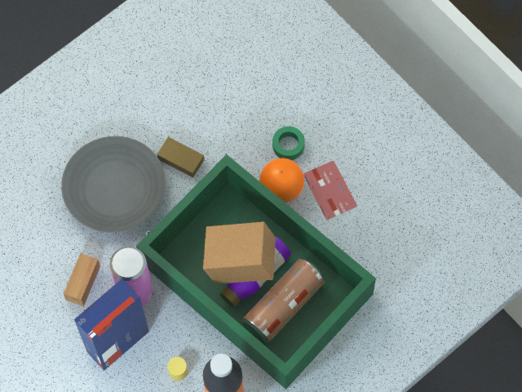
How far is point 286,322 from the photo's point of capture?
2.40 meters

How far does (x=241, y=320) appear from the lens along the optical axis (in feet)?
7.99

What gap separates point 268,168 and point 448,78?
0.39m

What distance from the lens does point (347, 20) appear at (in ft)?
9.42

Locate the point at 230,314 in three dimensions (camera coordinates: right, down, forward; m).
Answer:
(-0.046, 0.178, 2.440)

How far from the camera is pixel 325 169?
252.9 centimetres

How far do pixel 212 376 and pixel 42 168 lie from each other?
49.4 centimetres

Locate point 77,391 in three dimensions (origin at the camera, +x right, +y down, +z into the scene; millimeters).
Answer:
(-274, 291, 2401)

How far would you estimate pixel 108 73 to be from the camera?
2.60 metres

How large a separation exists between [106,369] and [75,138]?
1.260ft

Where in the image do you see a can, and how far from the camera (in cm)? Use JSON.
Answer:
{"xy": [132, 271], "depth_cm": 232.9}

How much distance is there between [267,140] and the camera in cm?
255.0

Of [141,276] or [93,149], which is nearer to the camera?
[141,276]

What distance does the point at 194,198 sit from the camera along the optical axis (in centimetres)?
243.5

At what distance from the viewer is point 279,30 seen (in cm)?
262.3

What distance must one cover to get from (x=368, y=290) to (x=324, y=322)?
9.0 cm

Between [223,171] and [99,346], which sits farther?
[223,171]
